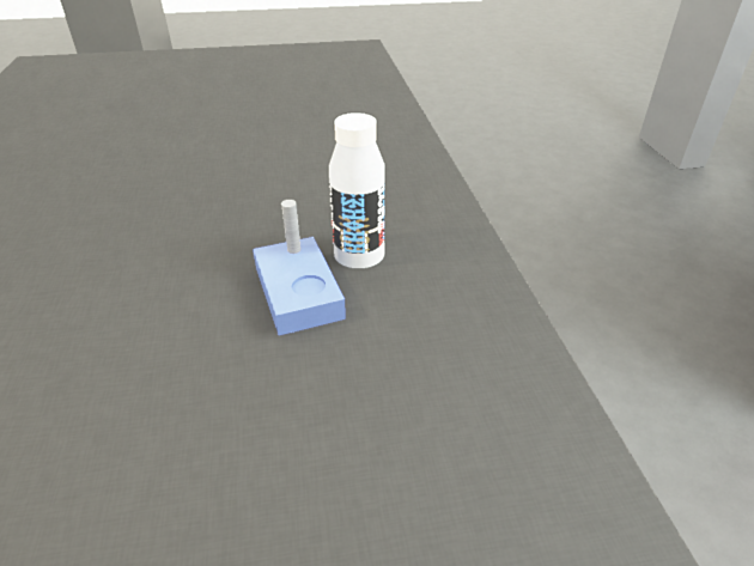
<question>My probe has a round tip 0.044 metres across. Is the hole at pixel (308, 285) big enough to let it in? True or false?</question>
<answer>False</answer>
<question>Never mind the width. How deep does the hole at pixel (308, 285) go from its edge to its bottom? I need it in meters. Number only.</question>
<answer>0.003</answer>
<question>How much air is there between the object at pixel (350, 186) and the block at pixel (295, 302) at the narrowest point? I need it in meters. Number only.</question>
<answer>0.015</answer>
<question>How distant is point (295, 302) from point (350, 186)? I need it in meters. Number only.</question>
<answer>0.097</answer>
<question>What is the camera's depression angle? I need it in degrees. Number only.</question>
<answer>39</answer>
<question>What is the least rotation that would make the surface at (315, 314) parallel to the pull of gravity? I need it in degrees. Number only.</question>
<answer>0</answer>
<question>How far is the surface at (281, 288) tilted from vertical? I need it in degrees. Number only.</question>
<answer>90</answer>
